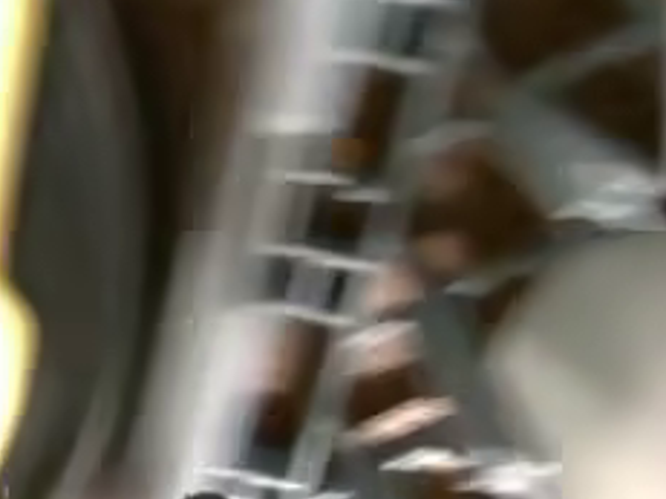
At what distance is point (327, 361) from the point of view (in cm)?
27.1

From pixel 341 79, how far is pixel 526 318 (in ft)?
0.254

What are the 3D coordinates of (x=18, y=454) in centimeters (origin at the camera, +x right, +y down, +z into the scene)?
(-9.5, 6.4, 27.7)

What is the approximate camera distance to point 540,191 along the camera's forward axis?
25.5cm

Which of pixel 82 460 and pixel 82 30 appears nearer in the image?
pixel 82 30

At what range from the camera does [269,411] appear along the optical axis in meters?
0.275

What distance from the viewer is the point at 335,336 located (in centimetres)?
26.8

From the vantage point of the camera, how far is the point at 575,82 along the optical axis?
0.250m

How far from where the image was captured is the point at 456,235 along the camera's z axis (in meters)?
0.261

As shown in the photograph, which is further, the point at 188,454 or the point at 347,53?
the point at 188,454

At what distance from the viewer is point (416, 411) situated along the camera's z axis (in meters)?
0.277

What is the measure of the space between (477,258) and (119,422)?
112 mm

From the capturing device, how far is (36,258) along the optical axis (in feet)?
0.839

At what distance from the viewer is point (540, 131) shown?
0.816 feet

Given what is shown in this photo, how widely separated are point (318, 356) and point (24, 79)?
0.112m

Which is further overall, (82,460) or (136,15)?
(82,460)

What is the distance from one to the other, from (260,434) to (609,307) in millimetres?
99

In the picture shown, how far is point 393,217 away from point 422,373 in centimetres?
4.6

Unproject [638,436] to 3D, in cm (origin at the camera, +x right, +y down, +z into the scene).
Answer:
(5.8, 3.7, 21.0)

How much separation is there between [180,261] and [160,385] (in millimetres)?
39

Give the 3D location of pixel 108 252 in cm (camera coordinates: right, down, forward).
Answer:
(-6.2, 0.1, 25.7)
